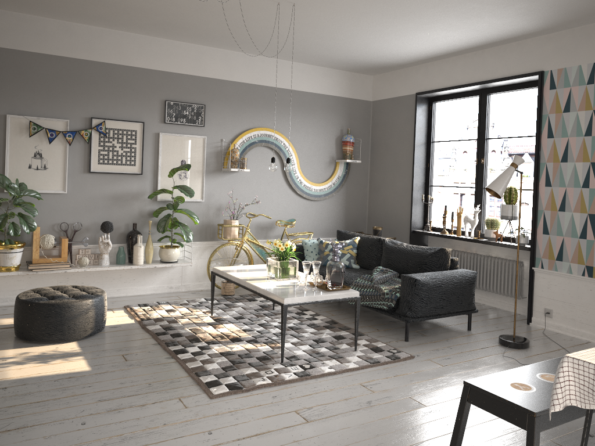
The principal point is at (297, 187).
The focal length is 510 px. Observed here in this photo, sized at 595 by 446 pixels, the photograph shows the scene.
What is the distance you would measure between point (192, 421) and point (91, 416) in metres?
0.58

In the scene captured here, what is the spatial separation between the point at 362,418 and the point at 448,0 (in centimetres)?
342

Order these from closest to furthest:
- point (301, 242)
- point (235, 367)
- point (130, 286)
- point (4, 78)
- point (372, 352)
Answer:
point (235, 367)
point (372, 352)
point (4, 78)
point (130, 286)
point (301, 242)

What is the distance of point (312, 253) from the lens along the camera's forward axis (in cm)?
621

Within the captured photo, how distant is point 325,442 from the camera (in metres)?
2.76

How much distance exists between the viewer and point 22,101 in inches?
209

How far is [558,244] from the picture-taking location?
16.8 feet

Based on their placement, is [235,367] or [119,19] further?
[119,19]

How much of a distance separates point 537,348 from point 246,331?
102 inches

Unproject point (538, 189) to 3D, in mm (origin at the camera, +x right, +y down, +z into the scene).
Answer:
(2487, 18, 5309)

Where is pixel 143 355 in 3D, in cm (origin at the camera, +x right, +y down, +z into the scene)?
(-119, 130, 398)

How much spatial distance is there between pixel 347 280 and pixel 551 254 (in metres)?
2.06

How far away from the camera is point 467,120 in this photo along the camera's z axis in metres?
45.0

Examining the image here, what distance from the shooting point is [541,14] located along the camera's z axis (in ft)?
15.4

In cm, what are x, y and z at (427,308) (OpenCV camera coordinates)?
(116, 108, 460)

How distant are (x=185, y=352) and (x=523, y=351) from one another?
2855 millimetres

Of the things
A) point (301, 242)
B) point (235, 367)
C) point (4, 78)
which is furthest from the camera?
point (301, 242)

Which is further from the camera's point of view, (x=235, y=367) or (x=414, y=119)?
(x=414, y=119)

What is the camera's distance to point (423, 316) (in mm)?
4622

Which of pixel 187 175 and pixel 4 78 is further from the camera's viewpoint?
pixel 187 175

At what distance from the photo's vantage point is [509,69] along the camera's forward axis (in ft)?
18.5

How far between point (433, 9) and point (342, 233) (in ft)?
9.45

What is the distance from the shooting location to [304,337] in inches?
179
